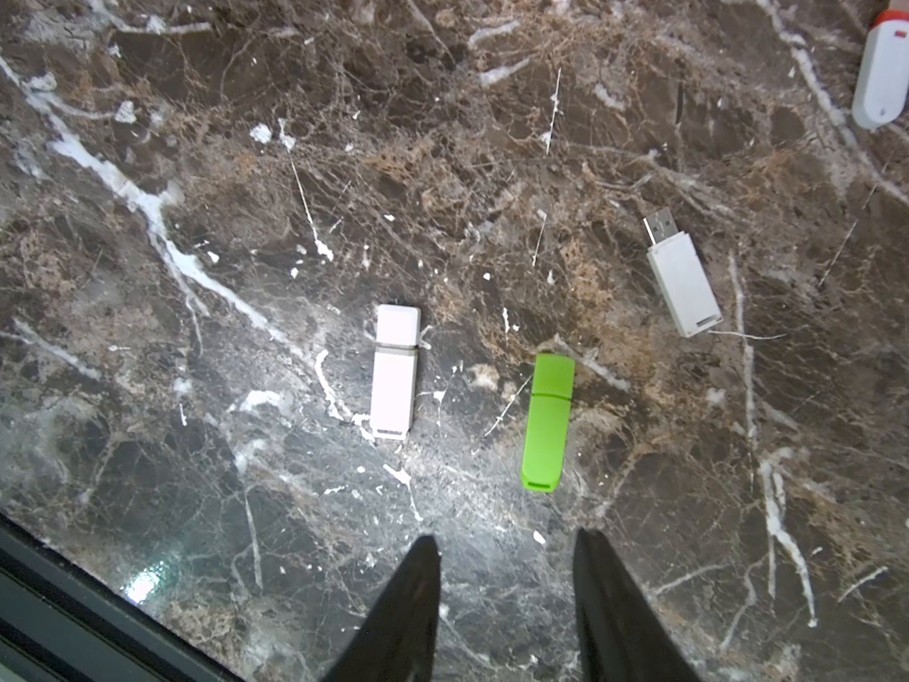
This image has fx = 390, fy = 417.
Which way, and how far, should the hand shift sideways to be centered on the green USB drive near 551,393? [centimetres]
1.8 to the right
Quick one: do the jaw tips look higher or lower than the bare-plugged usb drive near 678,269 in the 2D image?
lower
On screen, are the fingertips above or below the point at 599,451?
below
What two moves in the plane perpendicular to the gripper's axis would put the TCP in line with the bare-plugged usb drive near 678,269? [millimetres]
74 to the right, then 34 up
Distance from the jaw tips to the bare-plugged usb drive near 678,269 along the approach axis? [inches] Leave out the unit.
4.1
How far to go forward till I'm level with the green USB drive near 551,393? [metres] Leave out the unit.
0.084
